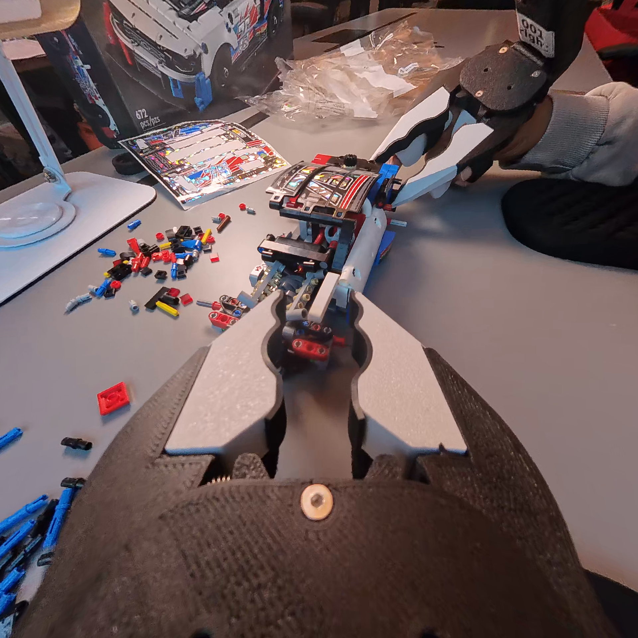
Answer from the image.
the spot at pixel column 523, row 302 observed depth ... 8.8 in
the spot at pixel column 528, row 194 camera range ... 11.3 in
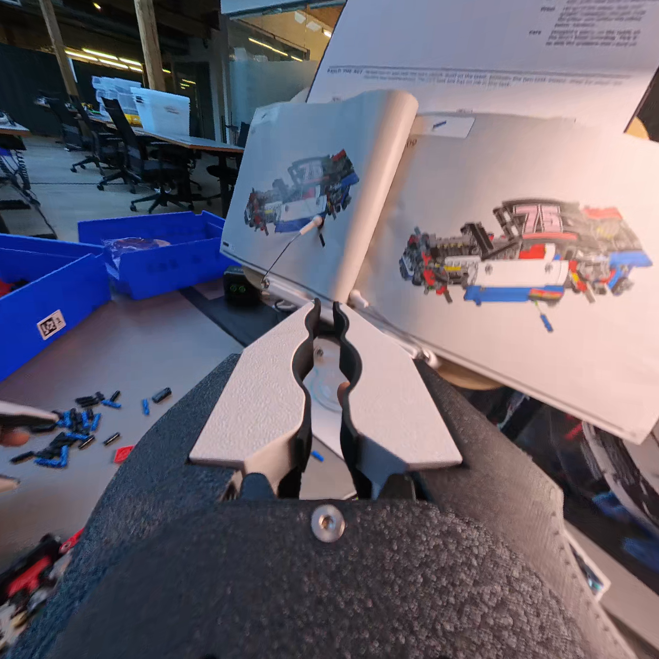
the spot at pixel column 437, row 491 observed depth ... 2.3 in
the spot at pixel column 242, row 467 camera range ... 2.5 in
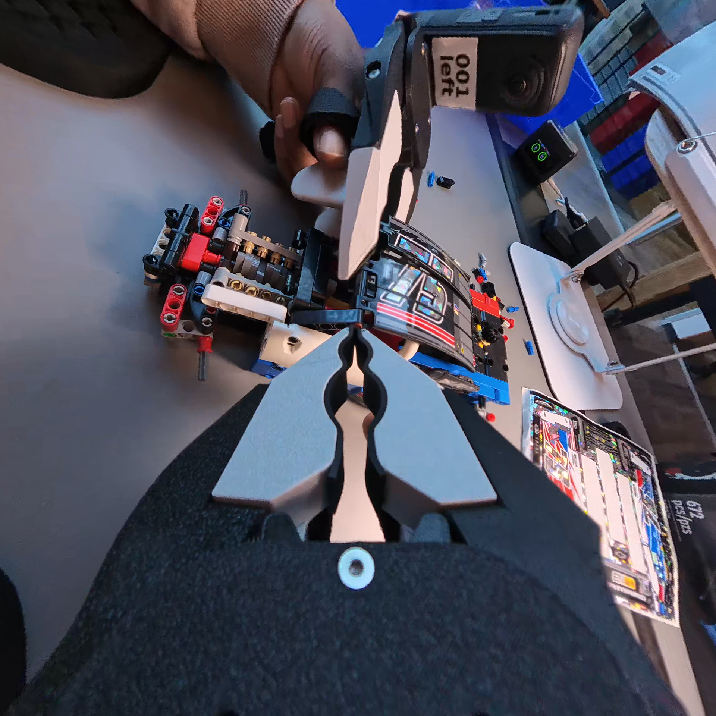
the spot at pixel column 609, row 168 observed depth ... 147.3 in
the spot at pixel column 0, row 210 camera range ... 5.8 in
